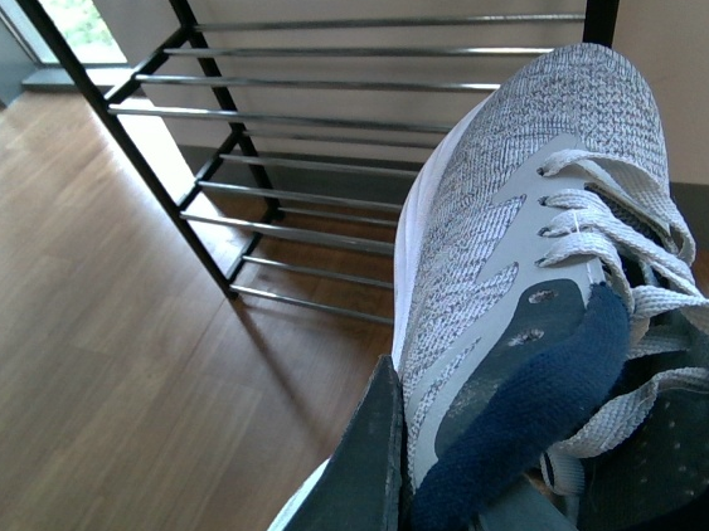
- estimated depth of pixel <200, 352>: 32.5 in.
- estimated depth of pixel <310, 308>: 32.8 in.
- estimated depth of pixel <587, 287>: 3.0 in.
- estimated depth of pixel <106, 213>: 45.0 in.
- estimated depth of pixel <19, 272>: 42.2 in.
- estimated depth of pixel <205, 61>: 26.7 in.
